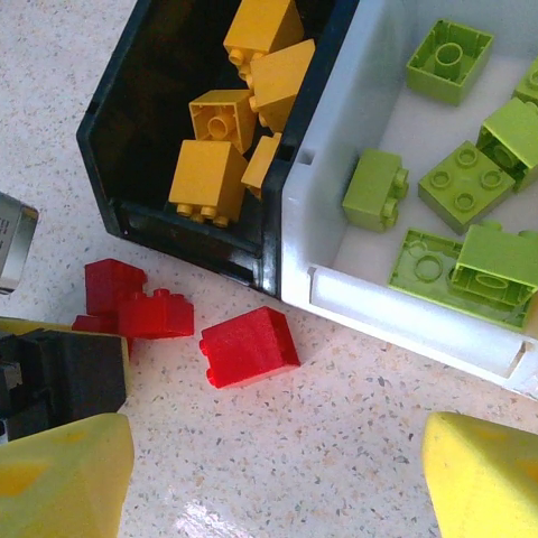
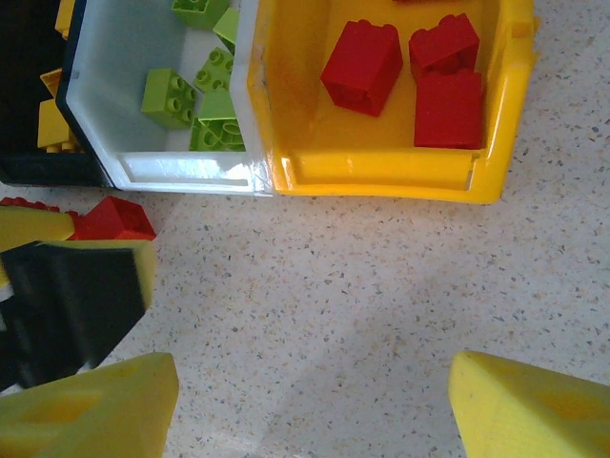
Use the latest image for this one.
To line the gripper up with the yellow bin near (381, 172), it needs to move 4 cm to the right.
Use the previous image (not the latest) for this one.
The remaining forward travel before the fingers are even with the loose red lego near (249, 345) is 11 cm.
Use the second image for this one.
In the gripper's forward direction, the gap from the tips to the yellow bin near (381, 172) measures 12 cm.
